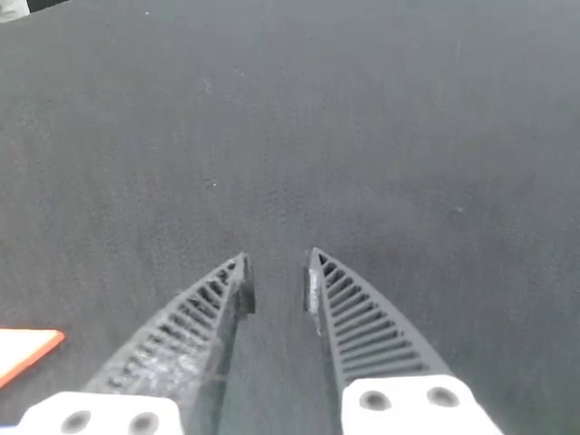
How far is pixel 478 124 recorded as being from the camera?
0.250 meters

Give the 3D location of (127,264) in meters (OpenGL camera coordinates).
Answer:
(-0.081, -0.027, -0.212)

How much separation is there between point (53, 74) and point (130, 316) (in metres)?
0.201

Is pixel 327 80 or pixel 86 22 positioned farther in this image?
pixel 86 22

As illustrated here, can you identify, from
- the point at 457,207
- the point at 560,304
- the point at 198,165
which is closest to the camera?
the point at 560,304

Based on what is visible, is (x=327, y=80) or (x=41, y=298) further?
(x=327, y=80)

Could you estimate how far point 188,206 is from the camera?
0.751ft

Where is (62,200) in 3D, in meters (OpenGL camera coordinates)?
(-0.126, 0.006, -0.236)

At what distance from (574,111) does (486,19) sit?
10.0 cm

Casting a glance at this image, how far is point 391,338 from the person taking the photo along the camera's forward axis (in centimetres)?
9.5

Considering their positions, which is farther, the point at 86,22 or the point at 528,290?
the point at 86,22

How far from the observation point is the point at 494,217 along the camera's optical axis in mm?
215

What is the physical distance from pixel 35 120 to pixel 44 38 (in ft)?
0.306

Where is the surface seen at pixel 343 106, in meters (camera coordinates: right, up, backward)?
(0.037, 0.067, -0.264)

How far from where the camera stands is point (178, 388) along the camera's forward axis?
0.265ft

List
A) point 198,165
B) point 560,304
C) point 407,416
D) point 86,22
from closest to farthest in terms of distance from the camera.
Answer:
point 407,416
point 560,304
point 198,165
point 86,22

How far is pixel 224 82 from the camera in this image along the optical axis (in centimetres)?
28.3

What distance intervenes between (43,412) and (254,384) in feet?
0.381

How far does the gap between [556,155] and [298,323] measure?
6.89 inches

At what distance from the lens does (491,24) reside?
0.301 m

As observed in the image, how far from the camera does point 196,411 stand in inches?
3.09

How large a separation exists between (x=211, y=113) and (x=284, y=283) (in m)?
0.127

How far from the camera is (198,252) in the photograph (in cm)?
21.3
